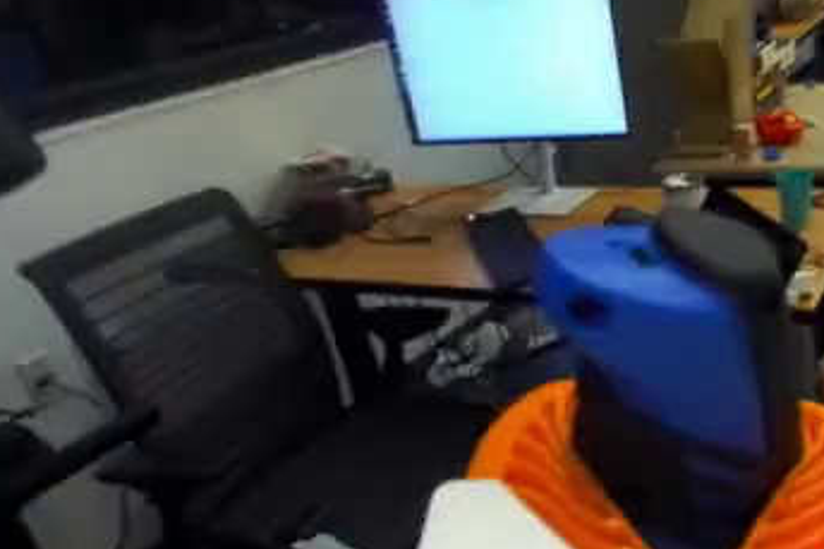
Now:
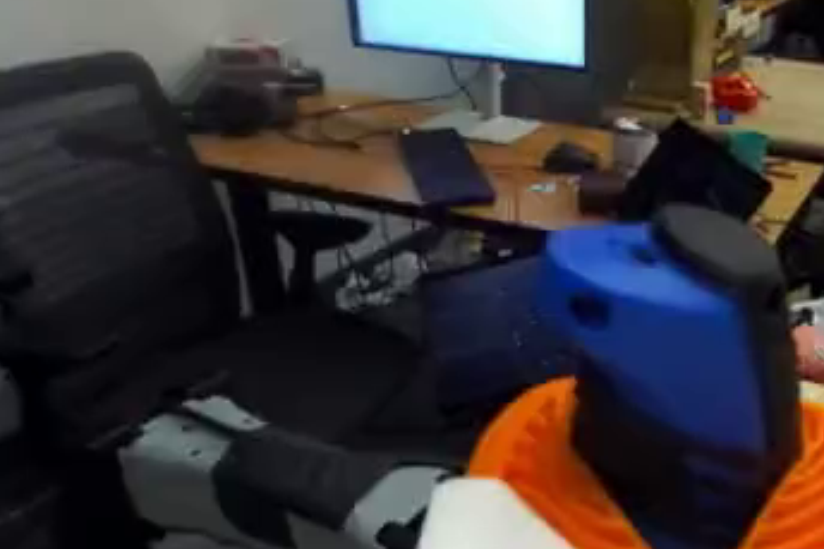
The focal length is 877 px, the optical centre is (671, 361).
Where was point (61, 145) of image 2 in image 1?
[170, 280]
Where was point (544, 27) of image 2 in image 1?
[585, 101]
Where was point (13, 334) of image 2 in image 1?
[149, 462]
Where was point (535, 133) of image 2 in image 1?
[590, 200]
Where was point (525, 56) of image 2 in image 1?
[570, 131]
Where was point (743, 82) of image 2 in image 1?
[785, 117]
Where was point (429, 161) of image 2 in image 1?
[495, 244]
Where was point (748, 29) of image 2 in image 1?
[785, 62]
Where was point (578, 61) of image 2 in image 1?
[620, 127]
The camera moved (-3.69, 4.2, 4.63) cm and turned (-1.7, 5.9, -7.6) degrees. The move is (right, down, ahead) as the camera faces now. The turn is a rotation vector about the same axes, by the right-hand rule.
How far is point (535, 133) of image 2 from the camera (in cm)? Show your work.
Same point in image 1: (590, 200)
Lens distortion: small
With the camera's turn undone = (590, 200) rotated by (1.7, -5.9, 7.6) degrees = (522, 155)
Parallax in y = 155 - 133 = 22 px
Pixels from centre = 155 - 361 = -206 px
Depth = (focal length × move down - pixels from centre × move ahead) / parallax = (877 × 4.2 - (-206) × 4.63) / 22 = (3683.4 - (-953.78)) / 22 = 4637.18 / 22 = 210.8 cm
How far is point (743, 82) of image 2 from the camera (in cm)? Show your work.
Same point in image 1: (785, 117)
Lens distortion: small
With the camera's turn undone = (785, 117) rotated by (1.7, -5.9, 7.6) degrees = (728, 103)
Parallax in y = 103 - 82 = 21 px
Pixels from centre = 103 - 361 = -258 px
Depth = (focal length × move down - pixels from centre × move ahead) / parallax = (877 × 4.2 - (-258) × 4.63) / 21 = (3683.4 - (-1194.54)) / 21 = 4877.94 / 21 = 232.3 cm
